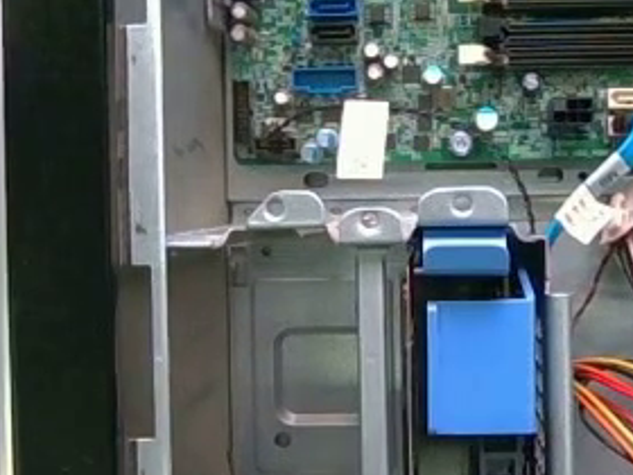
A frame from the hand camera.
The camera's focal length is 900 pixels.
Prompt: Work out whether the surface at [168, 229] or the surface at [545, 105] is the more distant one. Tell me briefly.
Response: Farther: the surface at [545, 105]

Prompt: depth of the surface at [387, 460]
Tell me briefly.
Response: I'd estimate 0.18 metres.

Prompt: Give an estimate of the distance between the surface at [545, 105] and the surface at [539, 182]. Tell me briefly.
Response: 0.03 metres or so.

Prompt: From the camera's point of view, which is nearer: the surface at [356, 152] or the surface at [539, 182]? Tell me briefly.
Response: The surface at [356, 152], I think.

